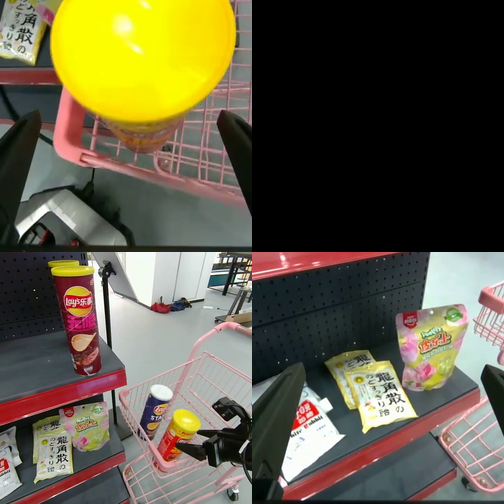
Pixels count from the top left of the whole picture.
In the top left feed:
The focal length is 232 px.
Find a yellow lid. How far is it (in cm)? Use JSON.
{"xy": [143, 48], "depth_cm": 8.0}
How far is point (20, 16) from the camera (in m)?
0.513
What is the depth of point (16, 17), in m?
0.515
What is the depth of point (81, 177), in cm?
96.0
